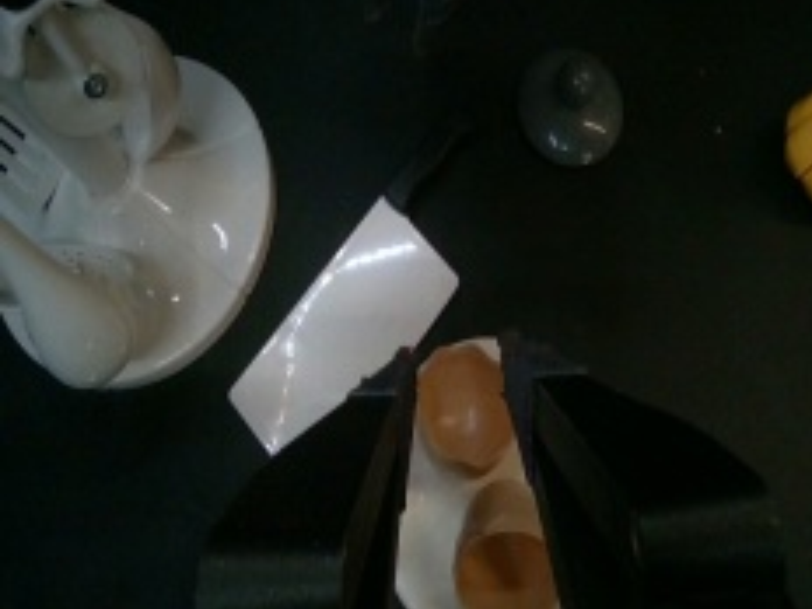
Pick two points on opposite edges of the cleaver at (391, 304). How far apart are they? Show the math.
Physical span ≈ 5.7 cm
Edge pixels: (334, 261), (425, 331)
Span in the image = √((425 - 334)² + (331 - 261)²) = 115 px
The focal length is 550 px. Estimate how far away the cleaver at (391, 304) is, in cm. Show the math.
Depth = focal length × physical span / span in the image = 550 × 5.7 / 115 = 27.3 cm
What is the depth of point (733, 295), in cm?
29.7
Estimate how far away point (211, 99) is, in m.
0.305
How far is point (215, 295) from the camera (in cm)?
27.8
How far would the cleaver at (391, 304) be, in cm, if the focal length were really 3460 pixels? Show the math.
Depth = focal length × physical span / span in the image = 3460 × 5.7 / 115 = 171.5 cm
